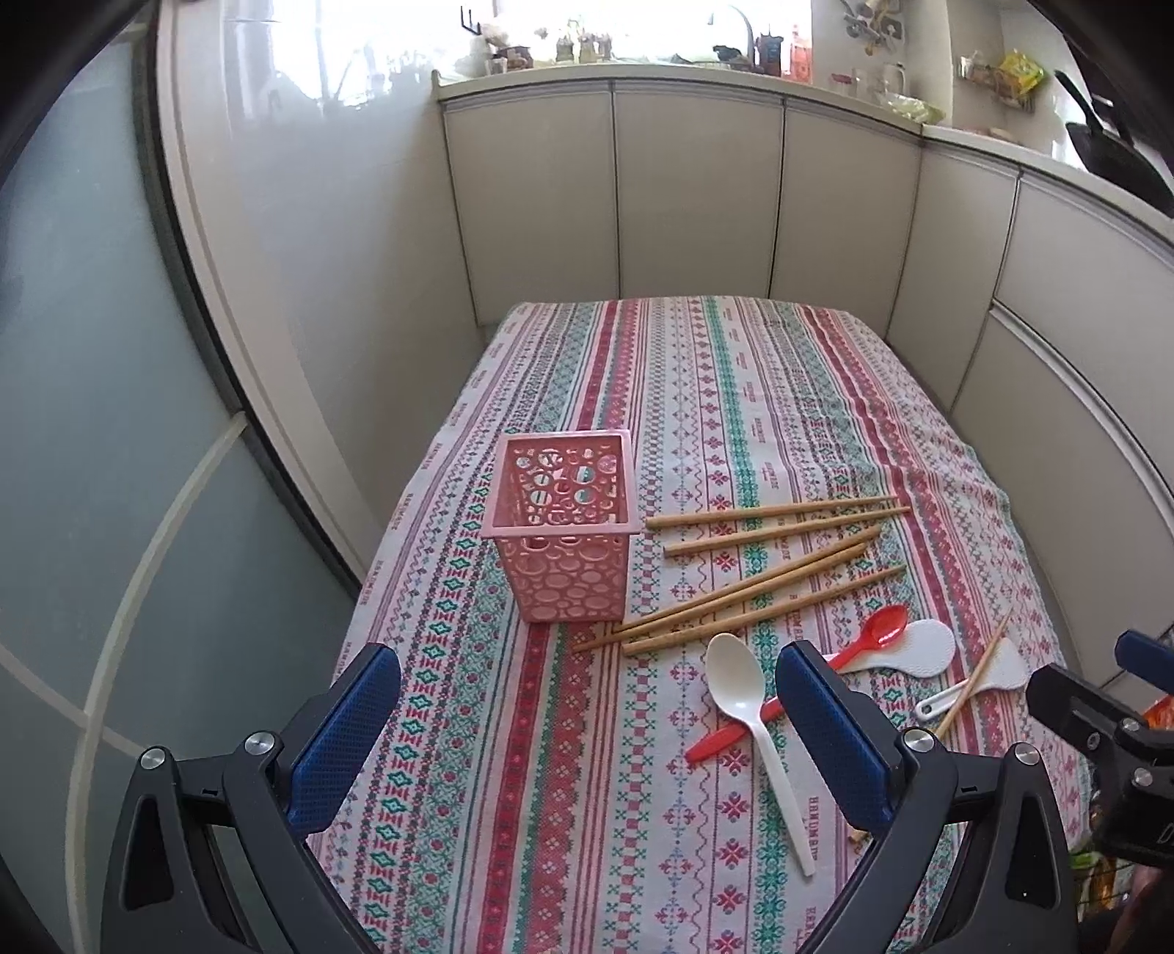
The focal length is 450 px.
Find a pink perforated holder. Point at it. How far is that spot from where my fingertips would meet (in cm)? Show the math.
Where the fingertips would meet: pixel (589, 633), depth ≈ 13.1 cm
Pink perforated holder: pixel (556, 555), depth ≈ 23.9 cm
Forward = object depth − fingertip depth = 23.9 − 13.1 = 10.8 cm
Right of the fingertips ≈ -1.7 cm
Down from the fingertips ≈ -1.4 cm
Distance = √(forward² + right² + down²) = √(10.8² + (-1.7)² + (-1.4)²) = 11.0 cm
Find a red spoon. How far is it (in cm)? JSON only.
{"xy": [886, 624], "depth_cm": 26.9}
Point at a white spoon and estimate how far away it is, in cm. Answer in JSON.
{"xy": [735, 677], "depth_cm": 25.3}
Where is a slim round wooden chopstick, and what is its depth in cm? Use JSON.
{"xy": [723, 541], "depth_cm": 33.0}
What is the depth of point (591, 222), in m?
0.95
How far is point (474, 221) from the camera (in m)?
0.95
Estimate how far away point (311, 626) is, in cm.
39.2
